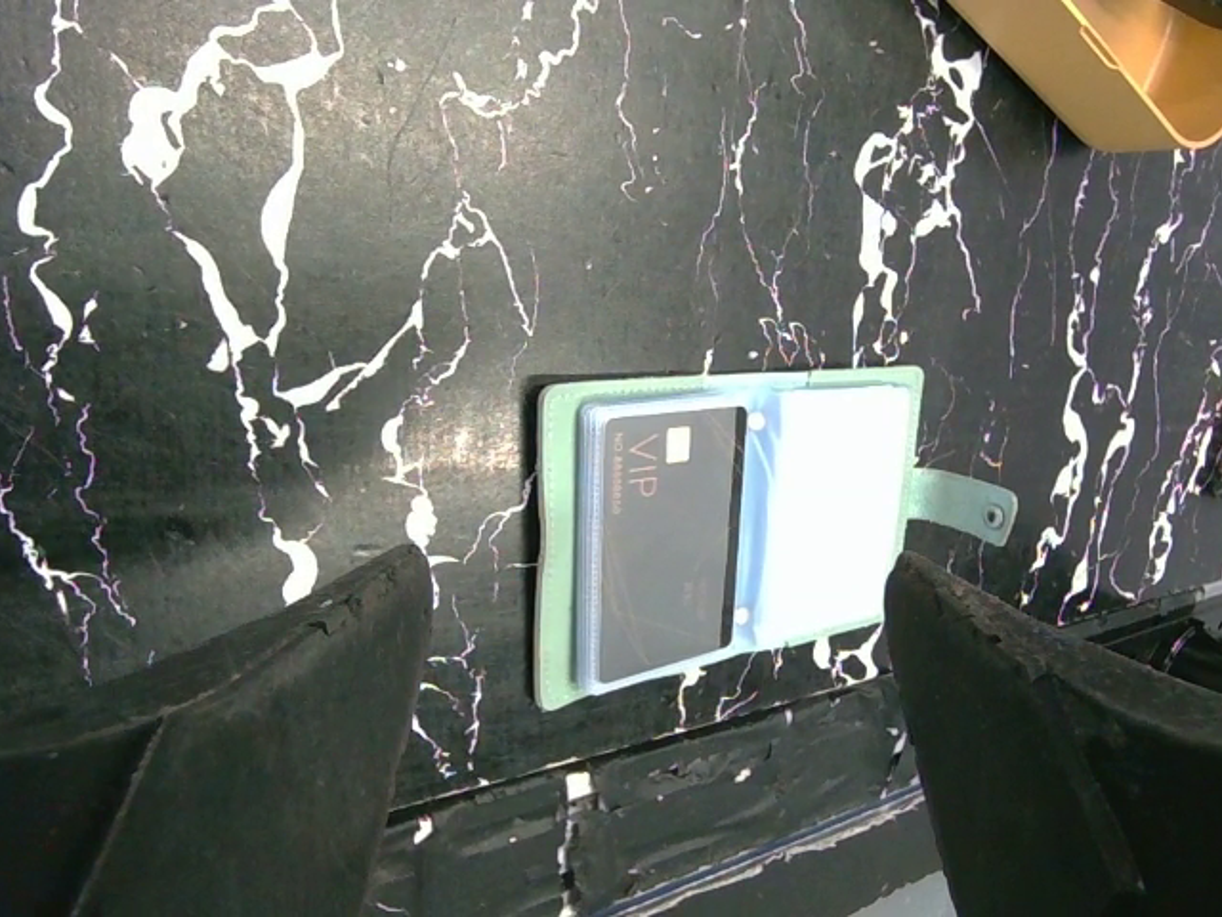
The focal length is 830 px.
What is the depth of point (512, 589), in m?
0.25
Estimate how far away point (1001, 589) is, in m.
0.39
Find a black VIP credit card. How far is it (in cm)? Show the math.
Position in the image: (674, 453)
Endpoints: (669, 663), (673, 412)
Size in the image = √((673 − 669)² + (663 − 412)²) = 251 px
Real size ≈ 8.4 cm
Depth = focal length × real size ÷ size in the image = 830 × 8.4 ÷ 251 = 27.8 cm
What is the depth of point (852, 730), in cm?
35.7
